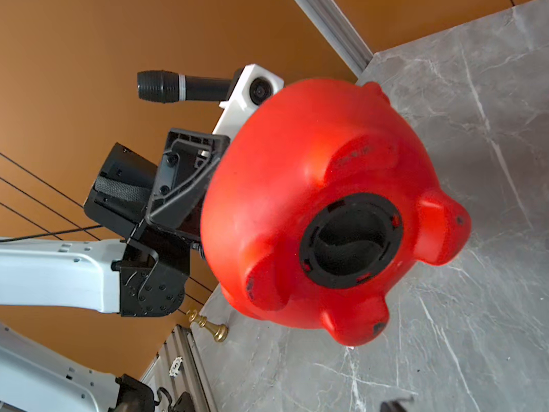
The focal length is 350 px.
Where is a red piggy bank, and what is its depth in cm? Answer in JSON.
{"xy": [326, 207], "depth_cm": 12.9}
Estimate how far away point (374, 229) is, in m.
0.139
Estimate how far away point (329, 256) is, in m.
0.143
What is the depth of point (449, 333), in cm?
31.8
